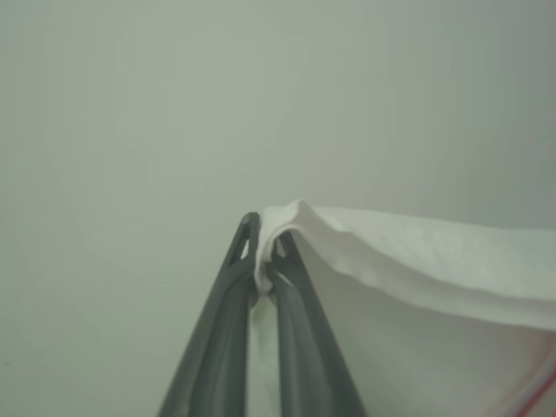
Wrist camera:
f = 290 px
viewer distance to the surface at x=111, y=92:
33.6 cm
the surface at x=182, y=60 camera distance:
34.1 cm
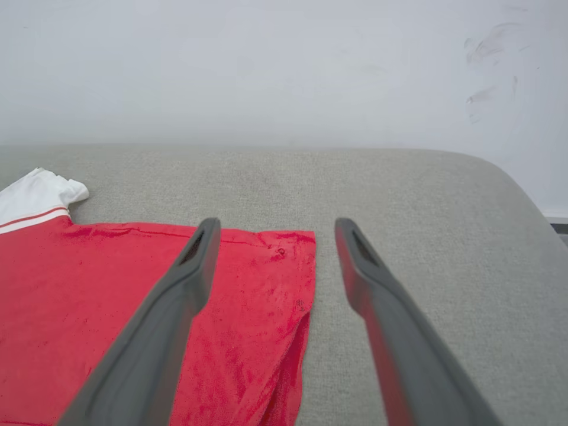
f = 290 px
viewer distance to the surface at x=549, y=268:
29.7 cm
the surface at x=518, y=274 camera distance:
28.9 cm
